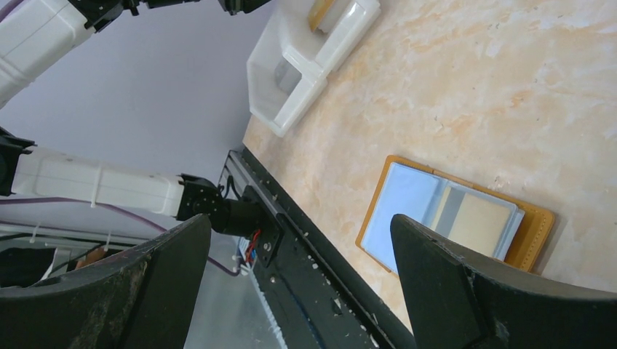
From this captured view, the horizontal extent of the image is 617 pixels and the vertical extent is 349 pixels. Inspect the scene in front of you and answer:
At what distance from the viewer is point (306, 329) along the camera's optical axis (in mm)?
382

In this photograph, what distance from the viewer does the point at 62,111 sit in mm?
643

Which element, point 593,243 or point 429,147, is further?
point 429,147

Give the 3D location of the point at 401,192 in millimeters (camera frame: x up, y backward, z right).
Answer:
(-15, -298, 88)

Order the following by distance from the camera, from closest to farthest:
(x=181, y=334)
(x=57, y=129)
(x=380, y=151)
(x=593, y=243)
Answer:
(x=181, y=334), (x=593, y=243), (x=380, y=151), (x=57, y=129)

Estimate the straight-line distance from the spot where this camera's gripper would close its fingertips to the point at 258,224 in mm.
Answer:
408

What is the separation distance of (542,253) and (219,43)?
0.723 meters

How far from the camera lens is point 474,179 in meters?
0.250

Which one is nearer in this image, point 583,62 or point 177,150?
point 583,62

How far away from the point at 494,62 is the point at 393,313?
0.236 meters

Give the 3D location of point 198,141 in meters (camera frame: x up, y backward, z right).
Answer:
(0.088, -0.780, -0.275)

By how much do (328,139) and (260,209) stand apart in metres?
0.196

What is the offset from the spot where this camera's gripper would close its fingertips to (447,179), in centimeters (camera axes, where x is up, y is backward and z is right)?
(1.8, -11.3, 12.0)

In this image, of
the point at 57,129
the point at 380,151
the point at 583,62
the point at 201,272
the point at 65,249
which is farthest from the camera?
the point at 65,249

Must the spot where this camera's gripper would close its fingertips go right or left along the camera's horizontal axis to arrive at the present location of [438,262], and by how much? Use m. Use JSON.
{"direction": "right", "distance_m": 0.044}

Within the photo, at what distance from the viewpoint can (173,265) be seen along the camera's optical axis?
4.17 inches

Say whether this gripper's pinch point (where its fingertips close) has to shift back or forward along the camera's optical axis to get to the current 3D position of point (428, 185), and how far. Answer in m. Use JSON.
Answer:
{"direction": "forward", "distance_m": 0.125}

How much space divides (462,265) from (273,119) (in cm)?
45.8

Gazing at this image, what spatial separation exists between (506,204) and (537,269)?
0.044m

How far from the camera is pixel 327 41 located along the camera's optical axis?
40.9cm

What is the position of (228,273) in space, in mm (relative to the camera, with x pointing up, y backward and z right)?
(-190, -618, -159)

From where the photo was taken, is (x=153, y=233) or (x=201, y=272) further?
(x=153, y=233)

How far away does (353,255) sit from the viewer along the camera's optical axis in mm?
349

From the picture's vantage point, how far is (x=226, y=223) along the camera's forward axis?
0.515 m

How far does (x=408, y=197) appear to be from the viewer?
11.40 inches

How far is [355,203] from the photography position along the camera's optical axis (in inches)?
14.41

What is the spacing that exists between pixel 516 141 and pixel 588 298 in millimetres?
217
